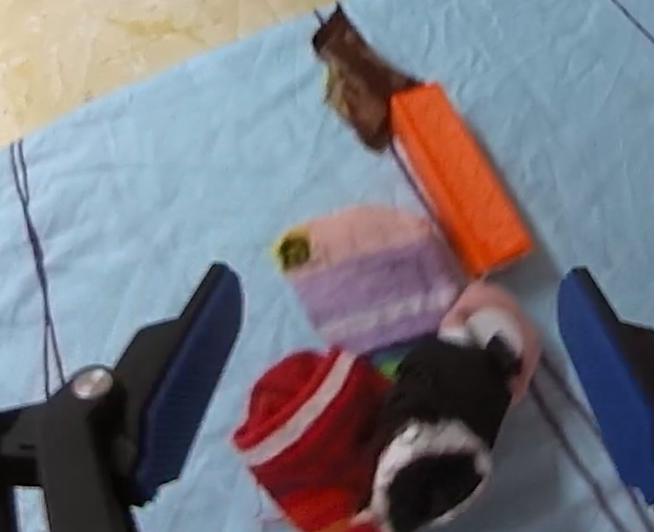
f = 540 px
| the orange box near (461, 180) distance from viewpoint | 22.0 centimetres |
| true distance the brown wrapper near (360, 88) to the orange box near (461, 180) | 6.8 centimetres |
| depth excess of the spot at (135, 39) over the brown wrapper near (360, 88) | 106.5 centimetres |
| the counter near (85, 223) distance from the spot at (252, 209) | 9.3 centimetres |
